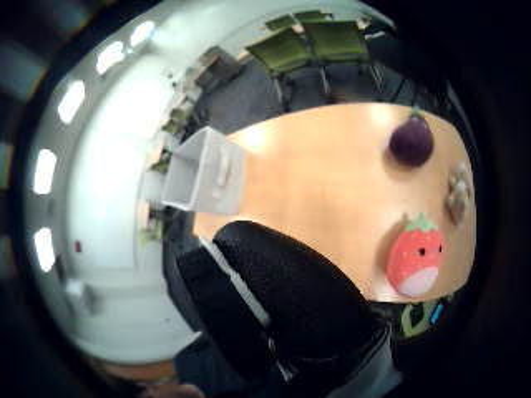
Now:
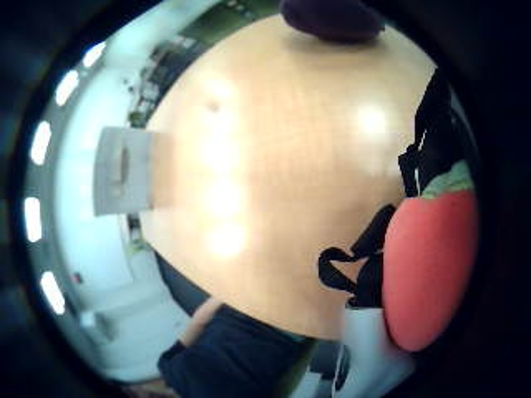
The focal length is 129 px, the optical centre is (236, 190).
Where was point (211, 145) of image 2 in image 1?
[328, 190]
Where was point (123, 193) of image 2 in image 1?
[223, 197]
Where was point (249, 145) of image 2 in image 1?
[352, 198]
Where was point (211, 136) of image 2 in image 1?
[328, 185]
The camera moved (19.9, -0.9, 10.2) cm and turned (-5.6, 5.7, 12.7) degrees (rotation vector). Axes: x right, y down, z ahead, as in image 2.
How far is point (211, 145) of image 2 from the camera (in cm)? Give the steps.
Same point in image 1: (328, 190)
Lens distortion: too large to triangulate
Depth by eye ≈ 15.5 cm
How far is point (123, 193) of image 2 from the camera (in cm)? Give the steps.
Same point in image 1: (223, 197)
Lens distortion: too large to triangulate
Depth by eye ≈ 24.2 cm
